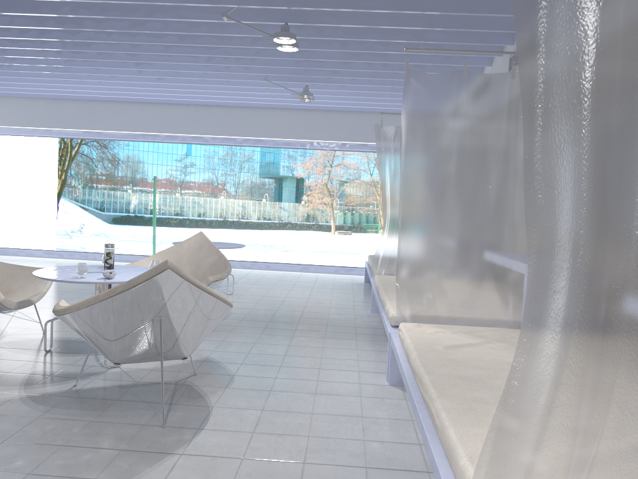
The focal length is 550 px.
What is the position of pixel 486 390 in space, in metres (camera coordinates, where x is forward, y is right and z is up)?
(2.01, 0.61, -0.55)

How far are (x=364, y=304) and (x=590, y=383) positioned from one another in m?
4.94

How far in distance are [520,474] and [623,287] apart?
42 centimetres

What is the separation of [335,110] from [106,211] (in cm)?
489

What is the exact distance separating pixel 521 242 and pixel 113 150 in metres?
8.71

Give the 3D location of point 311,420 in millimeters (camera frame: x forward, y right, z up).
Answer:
(2681, -38, -875)

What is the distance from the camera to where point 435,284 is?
3.27 meters

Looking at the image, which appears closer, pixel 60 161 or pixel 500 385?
pixel 500 385

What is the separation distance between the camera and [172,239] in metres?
10.2

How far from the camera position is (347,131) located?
323 inches

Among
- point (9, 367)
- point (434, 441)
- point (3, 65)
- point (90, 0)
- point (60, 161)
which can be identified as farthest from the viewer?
point (60, 161)

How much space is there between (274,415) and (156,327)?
28.2 inches

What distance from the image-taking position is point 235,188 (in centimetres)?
1013

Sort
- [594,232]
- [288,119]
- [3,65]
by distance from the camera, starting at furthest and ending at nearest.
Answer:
[288,119], [3,65], [594,232]

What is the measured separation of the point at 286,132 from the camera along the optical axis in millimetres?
8255

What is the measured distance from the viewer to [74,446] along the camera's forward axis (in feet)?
7.47

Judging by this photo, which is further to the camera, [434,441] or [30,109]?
[30,109]

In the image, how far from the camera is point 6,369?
3203mm

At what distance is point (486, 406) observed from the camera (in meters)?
1.84

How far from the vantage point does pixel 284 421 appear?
2.65 m

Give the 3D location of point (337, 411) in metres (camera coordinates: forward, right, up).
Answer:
(2.80, 0.09, -0.87)

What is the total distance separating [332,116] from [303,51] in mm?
2840

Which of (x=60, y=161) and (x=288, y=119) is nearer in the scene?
(x=288, y=119)
